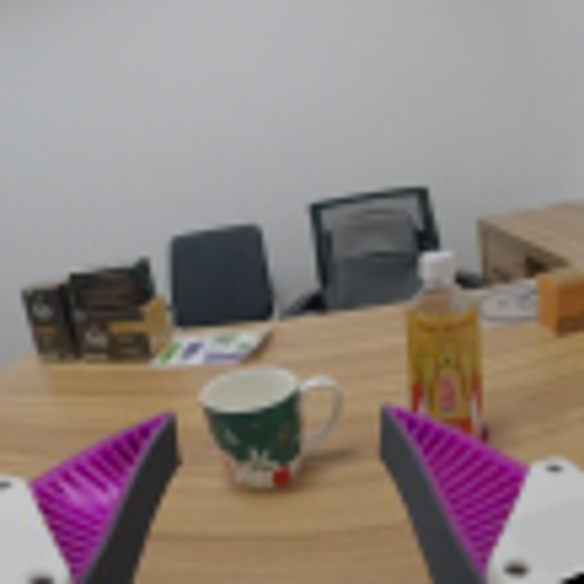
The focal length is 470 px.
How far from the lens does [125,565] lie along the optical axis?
8.8cm

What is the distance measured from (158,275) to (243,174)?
57.5 cm

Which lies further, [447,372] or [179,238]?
[179,238]

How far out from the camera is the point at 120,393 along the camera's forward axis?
0.650 meters

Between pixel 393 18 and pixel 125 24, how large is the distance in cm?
115.3

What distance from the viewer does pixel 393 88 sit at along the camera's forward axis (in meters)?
1.736

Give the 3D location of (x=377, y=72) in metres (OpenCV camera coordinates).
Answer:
(0.353, -0.877, 1.721)

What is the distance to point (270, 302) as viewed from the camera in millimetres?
1700

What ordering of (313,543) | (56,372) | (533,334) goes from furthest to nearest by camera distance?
(56,372) > (533,334) > (313,543)

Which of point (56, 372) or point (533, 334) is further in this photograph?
point (56, 372)

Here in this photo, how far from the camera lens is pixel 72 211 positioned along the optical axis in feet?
6.276

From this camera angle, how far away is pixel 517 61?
1679 mm

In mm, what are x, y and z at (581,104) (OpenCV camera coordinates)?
(1036, -626, 1324)

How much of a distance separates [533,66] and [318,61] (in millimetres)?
911

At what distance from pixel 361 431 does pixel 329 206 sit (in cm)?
118.6

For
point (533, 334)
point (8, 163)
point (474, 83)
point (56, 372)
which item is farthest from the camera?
point (8, 163)

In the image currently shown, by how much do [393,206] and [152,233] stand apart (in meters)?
1.015

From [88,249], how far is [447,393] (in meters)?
1.921

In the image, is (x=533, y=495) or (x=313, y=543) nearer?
(x=533, y=495)

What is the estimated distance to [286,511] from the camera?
37.2 cm

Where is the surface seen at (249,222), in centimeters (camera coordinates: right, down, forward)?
(-17.5, -28.2, 189.5)

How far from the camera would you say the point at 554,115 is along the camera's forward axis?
5.037ft

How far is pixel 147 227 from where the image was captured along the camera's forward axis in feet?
6.292
